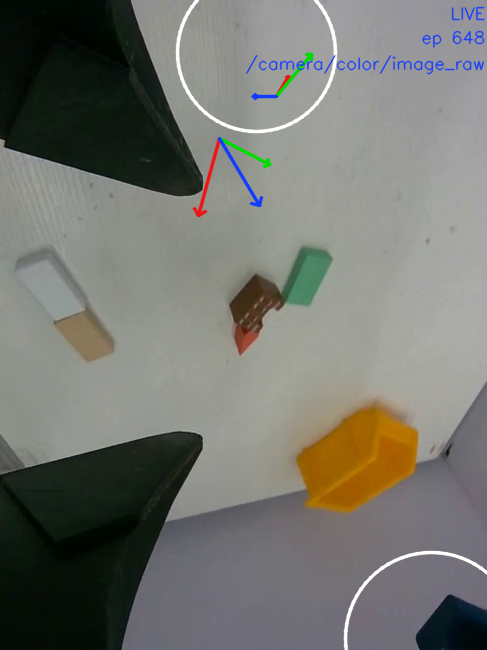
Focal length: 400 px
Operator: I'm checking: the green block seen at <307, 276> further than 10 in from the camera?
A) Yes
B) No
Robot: A
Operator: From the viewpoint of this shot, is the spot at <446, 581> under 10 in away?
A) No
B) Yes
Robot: A
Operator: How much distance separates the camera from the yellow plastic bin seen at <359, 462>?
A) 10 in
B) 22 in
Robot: B
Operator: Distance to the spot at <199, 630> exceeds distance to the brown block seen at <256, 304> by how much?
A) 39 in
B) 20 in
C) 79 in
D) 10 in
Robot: D
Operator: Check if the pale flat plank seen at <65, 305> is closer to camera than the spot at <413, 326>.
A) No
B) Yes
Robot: B
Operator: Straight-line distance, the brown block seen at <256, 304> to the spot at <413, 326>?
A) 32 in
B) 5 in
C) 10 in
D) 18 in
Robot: C
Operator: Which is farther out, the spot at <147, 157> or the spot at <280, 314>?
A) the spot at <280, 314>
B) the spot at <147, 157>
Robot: A
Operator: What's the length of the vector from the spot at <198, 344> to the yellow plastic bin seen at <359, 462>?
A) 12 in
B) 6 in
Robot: A
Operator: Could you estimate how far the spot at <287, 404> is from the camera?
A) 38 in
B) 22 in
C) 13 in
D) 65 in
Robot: B
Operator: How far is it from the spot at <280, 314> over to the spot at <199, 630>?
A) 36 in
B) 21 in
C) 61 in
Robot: B
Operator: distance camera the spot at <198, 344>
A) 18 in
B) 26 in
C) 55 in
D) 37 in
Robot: A
